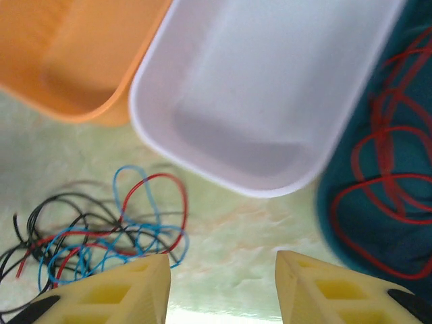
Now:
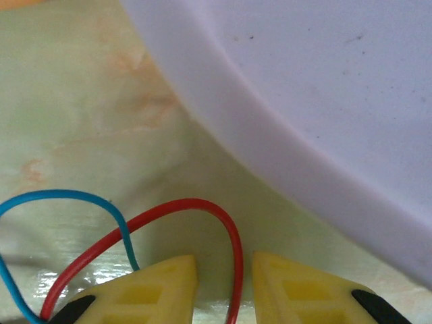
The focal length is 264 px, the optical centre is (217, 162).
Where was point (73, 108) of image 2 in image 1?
[134, 150]
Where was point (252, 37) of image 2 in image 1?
[185, 123]
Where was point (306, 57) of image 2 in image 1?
[203, 127]
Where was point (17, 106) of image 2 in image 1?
[119, 151]
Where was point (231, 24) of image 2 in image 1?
[179, 121]
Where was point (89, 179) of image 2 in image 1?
[138, 172]
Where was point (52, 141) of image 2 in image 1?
[128, 160]
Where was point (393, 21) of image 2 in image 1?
[231, 113]
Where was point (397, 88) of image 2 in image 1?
[236, 134]
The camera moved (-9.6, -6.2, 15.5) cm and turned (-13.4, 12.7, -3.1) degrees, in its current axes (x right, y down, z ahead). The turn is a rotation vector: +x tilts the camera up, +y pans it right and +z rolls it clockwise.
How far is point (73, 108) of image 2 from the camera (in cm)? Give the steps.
Match in image 1: (134, 150)
Lens distortion: small
Corrected for the turn = (134, 150) rotated by (13.4, -12.7, 3.1) degrees = (61, 74)
Shift in y = 74 - 108 = -34 px
Pixels from centre = 74 - 162 = -88 px
Depth = (focal length * move down - pixels from centre * move ahead) / shift = (264 * (-6.2) - (-88) * 15.5) / (-34) = (-1636.8 - (-1364)) / (-34) = -272.8 / (-34) = 8.0 cm
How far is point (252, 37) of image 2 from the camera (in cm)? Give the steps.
Match in image 1: (185, 123)
Lens distortion: small
Corrected for the turn = (185, 123) rotated by (13.4, -12.7, 3.1) degrees = (123, 48)
Shift in x = 123 - 252 = -129 px
Pixels from centre = 123 - 217 = -94 px
Depth = (focal length * move right - pixels from centre * move ahead) / shift = (264 * (-9.6) - (-94) * 15.5) / (-129) = (-2534.4 - (-1457)) / (-129) = -1077.4 / (-129) = 8.4 cm
